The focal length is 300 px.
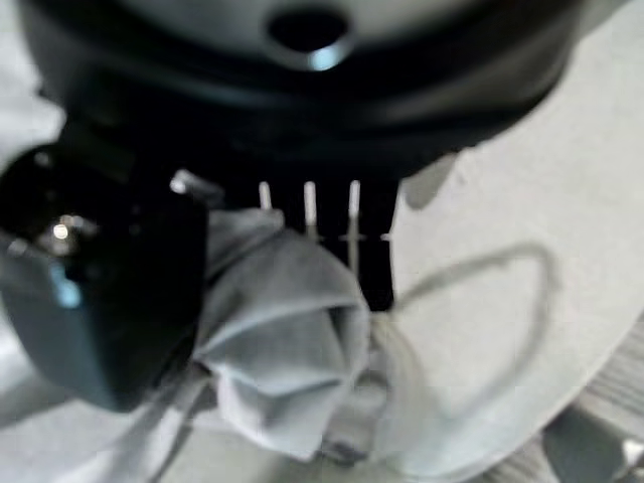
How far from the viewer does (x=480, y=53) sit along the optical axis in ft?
0.226

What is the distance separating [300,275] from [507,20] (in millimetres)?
76

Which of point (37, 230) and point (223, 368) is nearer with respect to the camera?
point (37, 230)

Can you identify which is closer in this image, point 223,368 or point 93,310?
point 93,310

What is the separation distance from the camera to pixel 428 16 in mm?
67

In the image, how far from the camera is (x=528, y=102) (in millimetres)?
83

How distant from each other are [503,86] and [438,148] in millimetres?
22

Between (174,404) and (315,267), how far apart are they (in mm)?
50

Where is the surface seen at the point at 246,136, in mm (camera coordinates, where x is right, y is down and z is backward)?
(-16, -24, -63)

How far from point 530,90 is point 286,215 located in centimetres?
7.5

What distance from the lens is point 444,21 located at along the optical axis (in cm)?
6.7

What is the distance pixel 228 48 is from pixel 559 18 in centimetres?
9.2

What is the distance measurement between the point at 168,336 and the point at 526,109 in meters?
0.107

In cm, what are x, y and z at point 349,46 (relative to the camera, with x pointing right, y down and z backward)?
(0.6, -4.5, -6.6)

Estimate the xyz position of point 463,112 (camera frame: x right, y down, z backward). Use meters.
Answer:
(0.034, -0.033, -0.072)

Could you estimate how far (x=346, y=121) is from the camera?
0.209 feet

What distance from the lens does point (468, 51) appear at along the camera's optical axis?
69 mm

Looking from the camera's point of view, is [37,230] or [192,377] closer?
[37,230]

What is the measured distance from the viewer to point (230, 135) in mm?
64

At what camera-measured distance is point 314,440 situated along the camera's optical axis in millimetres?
73

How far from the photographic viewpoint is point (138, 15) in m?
0.058
